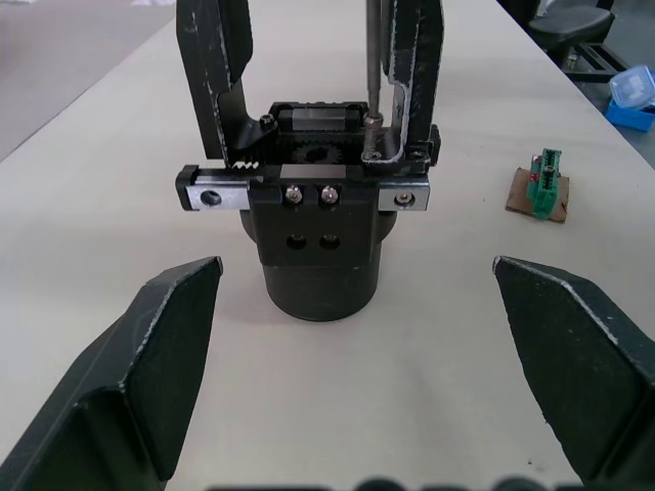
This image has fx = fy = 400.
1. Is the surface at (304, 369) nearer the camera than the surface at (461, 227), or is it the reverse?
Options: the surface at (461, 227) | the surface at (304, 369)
the surface at (304, 369)
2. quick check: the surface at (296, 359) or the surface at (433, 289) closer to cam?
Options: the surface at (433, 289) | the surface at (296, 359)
the surface at (296, 359)
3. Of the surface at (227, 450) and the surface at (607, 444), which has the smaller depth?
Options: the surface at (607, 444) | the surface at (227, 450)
the surface at (607, 444)
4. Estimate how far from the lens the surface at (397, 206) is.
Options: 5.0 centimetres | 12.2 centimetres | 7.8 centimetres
12.2 centimetres
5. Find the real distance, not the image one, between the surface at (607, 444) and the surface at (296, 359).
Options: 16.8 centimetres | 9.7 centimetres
9.7 centimetres
